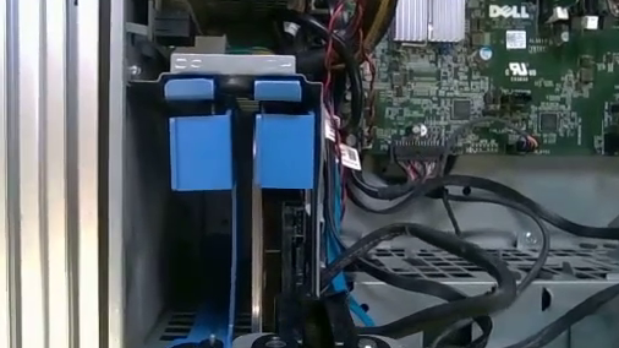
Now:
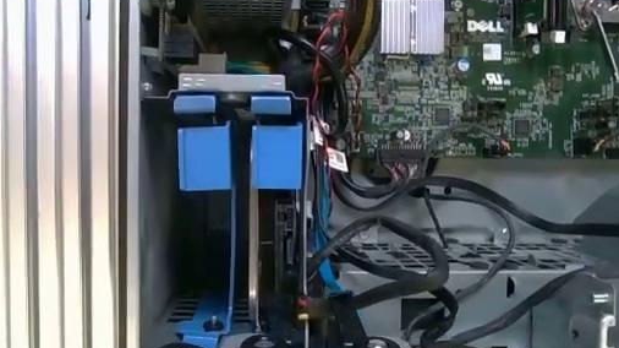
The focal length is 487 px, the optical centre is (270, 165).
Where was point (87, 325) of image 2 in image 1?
[74, 339]
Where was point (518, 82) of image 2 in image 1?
[544, 73]
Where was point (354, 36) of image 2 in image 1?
[369, 17]
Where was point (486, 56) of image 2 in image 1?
[509, 45]
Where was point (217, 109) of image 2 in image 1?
[215, 96]
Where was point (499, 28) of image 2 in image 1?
[524, 14]
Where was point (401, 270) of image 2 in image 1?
[423, 280]
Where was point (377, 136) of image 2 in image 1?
[391, 131]
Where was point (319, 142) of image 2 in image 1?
[330, 137]
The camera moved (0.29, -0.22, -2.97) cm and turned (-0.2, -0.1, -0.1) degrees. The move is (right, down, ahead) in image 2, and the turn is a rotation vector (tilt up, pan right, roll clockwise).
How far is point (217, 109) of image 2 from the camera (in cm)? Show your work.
Same point in image 1: (215, 96)
Lens distortion: small
Corrected for the turn = (215, 96) rotated by (0.2, 0.1, 0.1) degrees = (216, 94)
Shift in y = 94 - 109 = -15 px
Pixels from centre = 94 - 165 = -71 px
Depth = (focal length * move down - pixels from centre * move ahead) / shift = (487 * (-0.22) - (-71) * (-2.97)) / (-15) = (-107.14 - 210.87) / (-15) = -318.01 / (-15) = 21.2 cm
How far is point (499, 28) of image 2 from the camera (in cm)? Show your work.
Same point in image 1: (524, 14)
Lens distortion: small
Corrected for the turn = (524, 14) rotated by (0.2, 0.1, 0.1) degrees = (526, 12)
Shift in x = 526 - 499 = 27 px
Pixels from centre = 526 - 270 = 256 px
Depth = (focal length * move right - pixels from centre * move ahead) / shift = (487 * 0.29 - 256 * (-2.97)) / 27 = (141.23 - (-760.32)) / 27 = 901.55 / 27 = 33.4 cm
